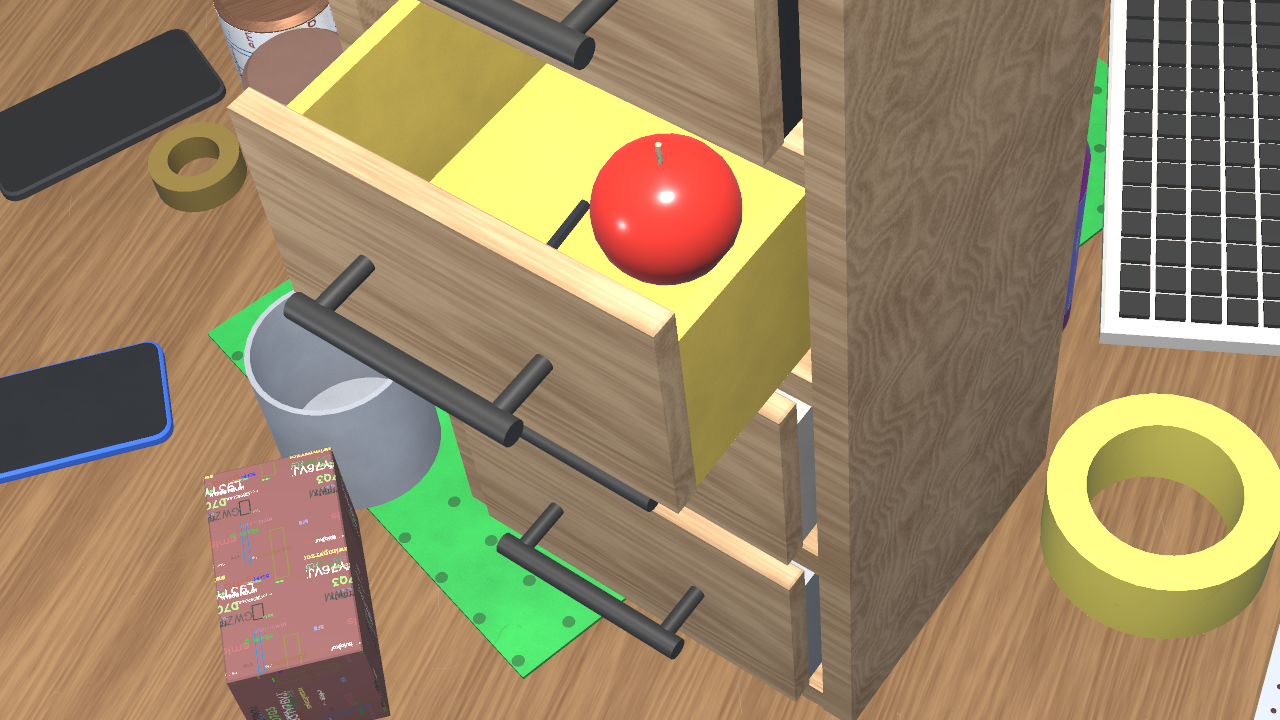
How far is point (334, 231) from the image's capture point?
2.479ft

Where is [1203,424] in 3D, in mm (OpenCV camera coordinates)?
(283, 32, 1022)

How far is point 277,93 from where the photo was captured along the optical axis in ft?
3.640

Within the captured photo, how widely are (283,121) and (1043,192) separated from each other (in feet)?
1.060

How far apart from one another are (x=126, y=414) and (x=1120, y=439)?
54.0 cm

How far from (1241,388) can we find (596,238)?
1.496ft

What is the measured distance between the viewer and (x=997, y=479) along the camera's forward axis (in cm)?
101.0

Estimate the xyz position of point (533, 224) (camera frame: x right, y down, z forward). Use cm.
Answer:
(-4.3, -5.5, 83.2)

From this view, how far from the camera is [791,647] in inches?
36.95

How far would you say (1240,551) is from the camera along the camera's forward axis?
97.8 centimetres

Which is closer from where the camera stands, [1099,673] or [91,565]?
[1099,673]

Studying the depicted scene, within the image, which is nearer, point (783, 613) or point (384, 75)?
point (384, 75)

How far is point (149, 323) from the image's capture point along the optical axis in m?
1.183

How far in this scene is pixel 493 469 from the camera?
3.315 ft

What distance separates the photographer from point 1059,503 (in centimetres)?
100.2

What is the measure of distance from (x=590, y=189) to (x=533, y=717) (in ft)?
0.996

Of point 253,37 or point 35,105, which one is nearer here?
point 253,37
